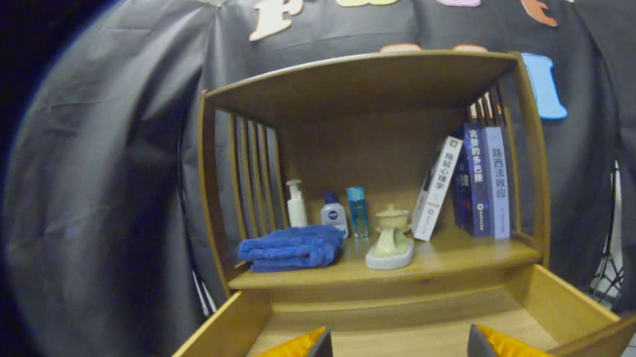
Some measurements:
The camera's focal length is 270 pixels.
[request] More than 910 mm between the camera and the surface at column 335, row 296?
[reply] no
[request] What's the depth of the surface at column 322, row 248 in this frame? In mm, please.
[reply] about 446 mm
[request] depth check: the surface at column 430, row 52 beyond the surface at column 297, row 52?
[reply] no
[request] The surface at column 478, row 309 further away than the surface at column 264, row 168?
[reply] no
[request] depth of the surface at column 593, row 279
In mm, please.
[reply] about 597 mm
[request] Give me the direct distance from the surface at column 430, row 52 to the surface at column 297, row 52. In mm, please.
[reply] about 623 mm
